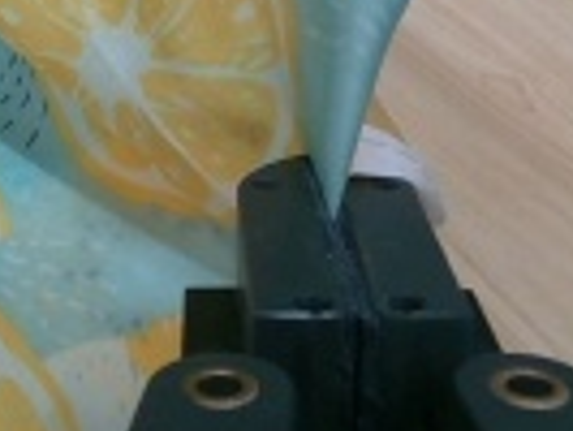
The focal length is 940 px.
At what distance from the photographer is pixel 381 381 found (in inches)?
3.21

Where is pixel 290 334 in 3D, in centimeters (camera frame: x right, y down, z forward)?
(0.0, 1.0, 8.2)

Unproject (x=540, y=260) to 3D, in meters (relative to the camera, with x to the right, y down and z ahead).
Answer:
(0.077, 0.013, 0.290)

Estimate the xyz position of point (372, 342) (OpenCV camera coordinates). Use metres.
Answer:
(0.007, 0.011, 0.082)

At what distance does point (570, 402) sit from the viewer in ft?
0.235

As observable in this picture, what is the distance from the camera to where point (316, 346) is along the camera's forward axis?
82 mm

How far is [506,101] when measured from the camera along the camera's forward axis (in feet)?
1.049

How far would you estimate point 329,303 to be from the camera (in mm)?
83

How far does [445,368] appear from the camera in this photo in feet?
0.270

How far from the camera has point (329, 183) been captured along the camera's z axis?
118 millimetres

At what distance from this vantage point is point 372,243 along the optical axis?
95 millimetres

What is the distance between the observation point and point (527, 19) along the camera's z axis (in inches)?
13.46

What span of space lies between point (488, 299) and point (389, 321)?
205 mm
